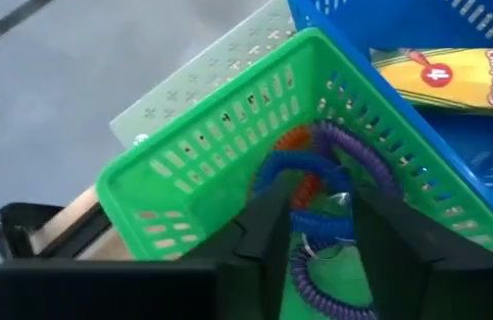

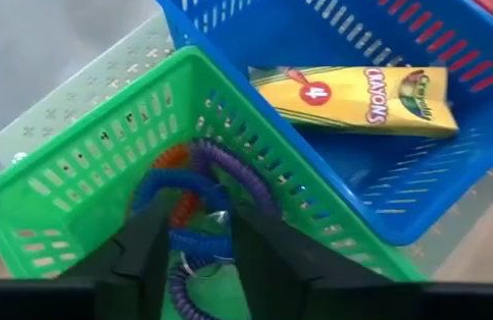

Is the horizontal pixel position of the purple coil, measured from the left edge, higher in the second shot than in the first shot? no
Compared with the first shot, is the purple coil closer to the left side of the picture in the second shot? yes
